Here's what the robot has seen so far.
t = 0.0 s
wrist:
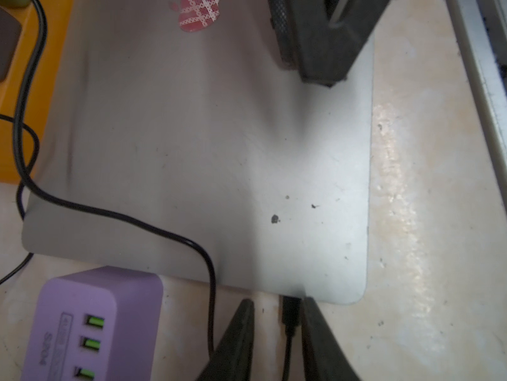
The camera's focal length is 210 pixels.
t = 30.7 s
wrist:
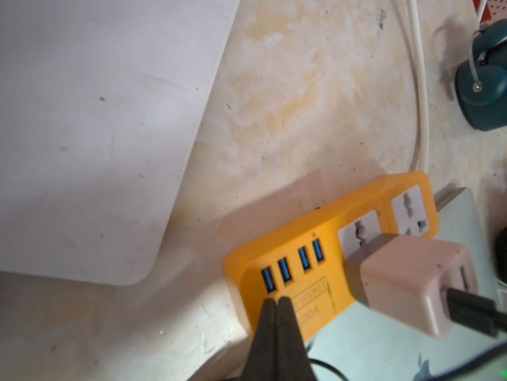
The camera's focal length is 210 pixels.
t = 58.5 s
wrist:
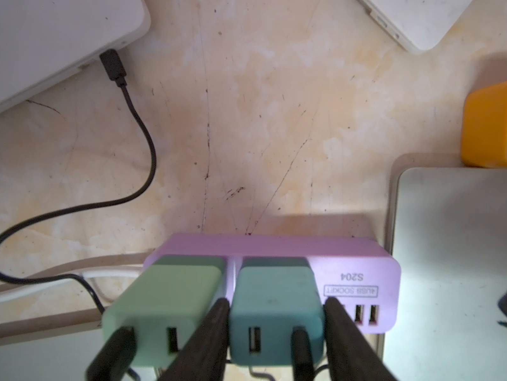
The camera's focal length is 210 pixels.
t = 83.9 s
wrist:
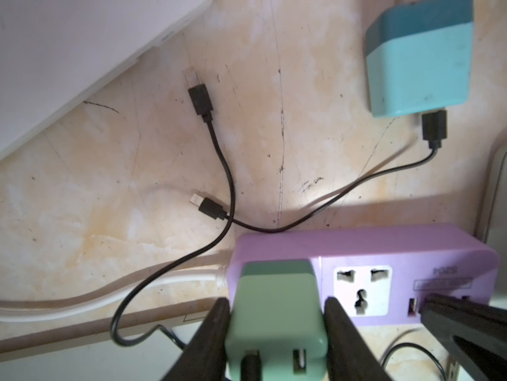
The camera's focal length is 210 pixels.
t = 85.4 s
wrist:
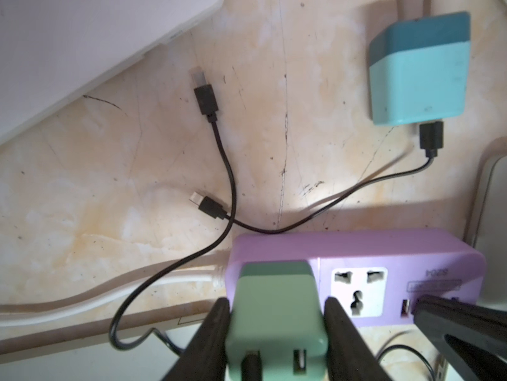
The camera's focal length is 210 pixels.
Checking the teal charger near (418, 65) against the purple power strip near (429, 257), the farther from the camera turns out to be the purple power strip.
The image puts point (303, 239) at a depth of 0.142 m.
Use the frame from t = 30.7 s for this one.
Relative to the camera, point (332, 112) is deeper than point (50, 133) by 0.068 m.
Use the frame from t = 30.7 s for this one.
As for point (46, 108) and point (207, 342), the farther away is point (207, 342).
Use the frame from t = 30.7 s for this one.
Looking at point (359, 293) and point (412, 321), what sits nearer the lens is point (412, 321).
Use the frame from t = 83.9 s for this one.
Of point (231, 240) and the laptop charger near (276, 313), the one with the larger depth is point (231, 240).
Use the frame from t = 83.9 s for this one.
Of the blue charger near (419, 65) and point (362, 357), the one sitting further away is the blue charger near (419, 65).
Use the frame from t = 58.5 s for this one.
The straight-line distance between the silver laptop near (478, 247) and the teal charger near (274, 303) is 0.153 m.
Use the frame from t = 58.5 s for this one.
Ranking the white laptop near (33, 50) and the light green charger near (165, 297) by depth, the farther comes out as the white laptop.
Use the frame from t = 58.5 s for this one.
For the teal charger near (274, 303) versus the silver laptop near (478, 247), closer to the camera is the teal charger.
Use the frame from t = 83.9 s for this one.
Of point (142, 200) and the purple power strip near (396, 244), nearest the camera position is the purple power strip near (396, 244).
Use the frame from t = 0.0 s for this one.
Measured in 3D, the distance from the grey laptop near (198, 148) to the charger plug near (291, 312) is 0.095 m.
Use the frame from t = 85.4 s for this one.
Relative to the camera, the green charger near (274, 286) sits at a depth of 0.103 m.
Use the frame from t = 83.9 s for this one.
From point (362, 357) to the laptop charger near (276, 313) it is 0.036 m.
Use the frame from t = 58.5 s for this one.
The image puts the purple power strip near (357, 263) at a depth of 0.124 m.
